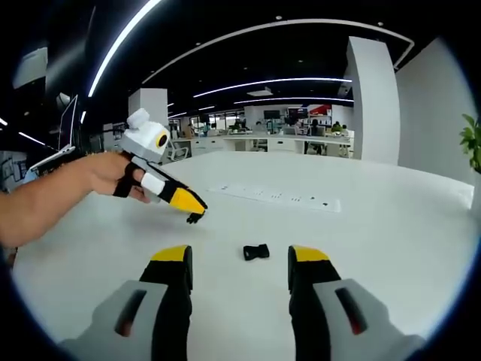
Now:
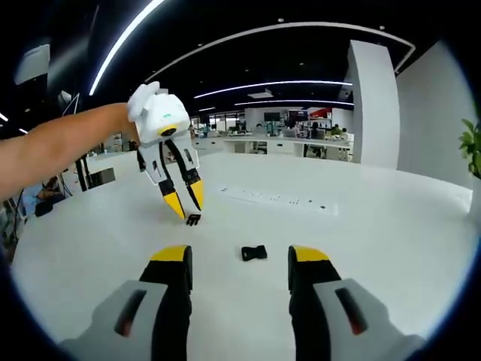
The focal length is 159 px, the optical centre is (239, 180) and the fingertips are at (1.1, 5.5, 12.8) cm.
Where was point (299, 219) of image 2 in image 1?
[301, 217]
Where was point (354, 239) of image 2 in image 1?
[357, 237]
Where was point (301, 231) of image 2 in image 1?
[303, 228]
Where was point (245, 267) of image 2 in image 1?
[247, 266]
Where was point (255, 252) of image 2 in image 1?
[257, 251]
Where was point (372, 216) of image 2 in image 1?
[375, 213]
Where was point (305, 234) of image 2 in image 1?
[307, 231]
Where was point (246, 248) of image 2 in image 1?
[247, 247]
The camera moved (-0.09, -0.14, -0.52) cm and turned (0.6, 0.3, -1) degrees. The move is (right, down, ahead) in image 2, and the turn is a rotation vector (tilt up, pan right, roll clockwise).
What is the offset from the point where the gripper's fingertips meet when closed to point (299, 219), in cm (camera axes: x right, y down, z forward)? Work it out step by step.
Same point in image 1: (301, 217)
Lens distortion: small
Without the rotation = (301, 217) rotated by (-0.6, -0.3, 1) degrees = (300, 220)
Disparity in x = 300 − 299 = 1 px, too small to triangulate
Depth by eye ≈ 24.5 cm
Right of the camera ≈ 9.9 cm
Down from the camera ≈ 6.6 cm
From the fingertips = (right, down, depth) − fingertips = (9.9, 6.6, 24.5) − (1.1, 5.5, 12.8) = (8.8, 1.1, 11.7) cm
Between the fingers? no
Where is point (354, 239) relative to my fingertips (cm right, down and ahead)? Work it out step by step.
Same point in image 1: (357, 237)
Lens distortion: too large to triangulate
Depth by eye ≈ 17.4 cm
Right of the camera ≈ 16.6 cm
Down from the camera ≈ 8.5 cm
From the fingertips = (right, down, depth) − fingertips = (16.6, 8.5, 17.4) − (1.1, 5.5, 12.8) = (15.5, 3.0, 4.6) cm
Between the fingers? no
